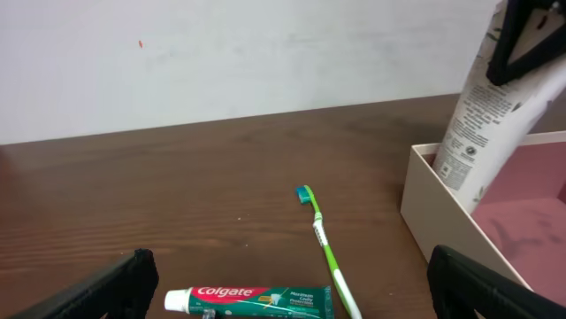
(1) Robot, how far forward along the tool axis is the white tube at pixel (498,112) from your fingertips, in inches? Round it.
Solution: It's 5 inches.
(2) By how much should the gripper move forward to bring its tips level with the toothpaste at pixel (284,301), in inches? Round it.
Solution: 4 inches.
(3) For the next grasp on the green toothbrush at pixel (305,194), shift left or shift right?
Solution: My answer: right.
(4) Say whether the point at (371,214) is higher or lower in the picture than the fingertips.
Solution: In the picture, the point at (371,214) appears higher than the fingertips.
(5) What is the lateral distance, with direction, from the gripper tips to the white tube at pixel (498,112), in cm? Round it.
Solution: About 15 centimetres right, I think.
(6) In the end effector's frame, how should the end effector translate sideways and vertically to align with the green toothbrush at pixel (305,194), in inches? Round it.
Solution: The gripper should go 1 inch right and 5 inches down.
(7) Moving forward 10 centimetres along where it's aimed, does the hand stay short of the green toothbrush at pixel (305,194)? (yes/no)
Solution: Yes.
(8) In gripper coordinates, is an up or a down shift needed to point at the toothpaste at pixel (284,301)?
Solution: To aim directly at the toothpaste at pixel (284,301), the end effector must shift, in its own frame, down.
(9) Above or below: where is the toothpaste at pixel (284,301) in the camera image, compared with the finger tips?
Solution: In the camera image, the toothpaste at pixel (284,301) is below the finger tips.
